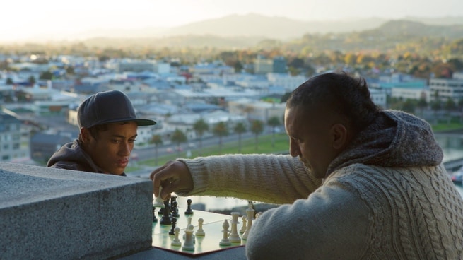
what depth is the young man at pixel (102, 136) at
376 cm
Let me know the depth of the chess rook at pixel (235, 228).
322 cm
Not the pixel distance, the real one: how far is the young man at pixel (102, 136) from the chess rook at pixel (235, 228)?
72 cm
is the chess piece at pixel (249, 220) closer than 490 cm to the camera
yep
